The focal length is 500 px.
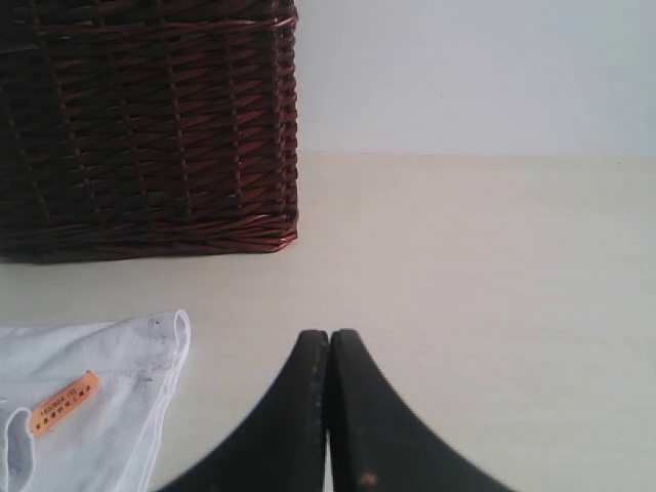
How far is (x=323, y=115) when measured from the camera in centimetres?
65.9

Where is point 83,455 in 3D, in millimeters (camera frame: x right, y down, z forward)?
(-140, 133, 294)

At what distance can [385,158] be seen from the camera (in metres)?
0.666

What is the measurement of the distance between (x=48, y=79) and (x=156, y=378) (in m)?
0.231

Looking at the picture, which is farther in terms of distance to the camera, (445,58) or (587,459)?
(445,58)

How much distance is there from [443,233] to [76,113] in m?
0.345

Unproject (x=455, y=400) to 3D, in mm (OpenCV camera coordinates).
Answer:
(86, 116, 338)

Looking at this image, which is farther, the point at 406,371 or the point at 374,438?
the point at 406,371

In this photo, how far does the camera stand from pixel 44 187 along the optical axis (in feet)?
1.388

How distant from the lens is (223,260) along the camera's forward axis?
47.0cm

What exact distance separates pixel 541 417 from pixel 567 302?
12.7cm

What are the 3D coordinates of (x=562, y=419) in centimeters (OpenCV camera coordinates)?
(15.1, 12.4, 32.7)

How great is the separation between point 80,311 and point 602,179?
58.0cm

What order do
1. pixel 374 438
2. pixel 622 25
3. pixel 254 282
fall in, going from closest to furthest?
pixel 374 438 < pixel 254 282 < pixel 622 25

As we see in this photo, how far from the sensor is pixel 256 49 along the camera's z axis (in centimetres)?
38.5

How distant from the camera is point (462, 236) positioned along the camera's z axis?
19.97 inches

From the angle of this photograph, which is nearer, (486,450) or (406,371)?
(486,450)

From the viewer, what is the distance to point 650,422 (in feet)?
1.065

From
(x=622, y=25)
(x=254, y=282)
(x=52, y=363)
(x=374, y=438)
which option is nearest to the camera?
(x=374, y=438)

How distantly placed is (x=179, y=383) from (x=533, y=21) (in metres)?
0.525

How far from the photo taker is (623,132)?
25.06 inches

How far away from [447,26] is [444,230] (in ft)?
0.801

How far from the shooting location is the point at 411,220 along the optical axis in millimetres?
532
